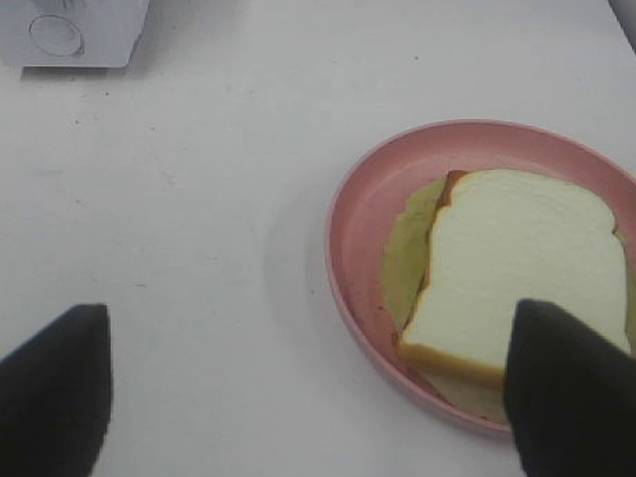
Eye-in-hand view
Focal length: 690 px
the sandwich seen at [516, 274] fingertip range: 26.8 cm
